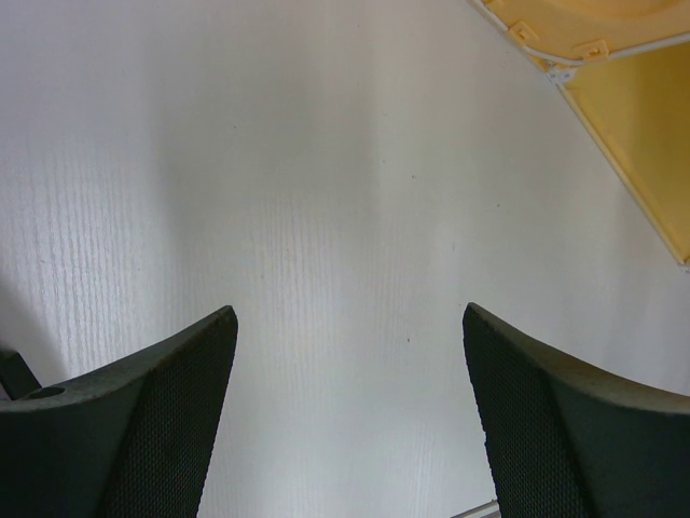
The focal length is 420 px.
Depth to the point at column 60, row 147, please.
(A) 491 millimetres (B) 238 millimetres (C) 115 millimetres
B
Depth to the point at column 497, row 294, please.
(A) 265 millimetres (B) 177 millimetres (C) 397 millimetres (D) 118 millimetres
C
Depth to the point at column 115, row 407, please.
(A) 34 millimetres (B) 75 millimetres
B
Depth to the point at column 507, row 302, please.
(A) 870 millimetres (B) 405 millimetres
B
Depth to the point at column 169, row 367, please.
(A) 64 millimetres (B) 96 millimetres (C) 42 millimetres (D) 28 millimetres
B
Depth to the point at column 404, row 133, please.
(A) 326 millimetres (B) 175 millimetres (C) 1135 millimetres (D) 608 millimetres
A
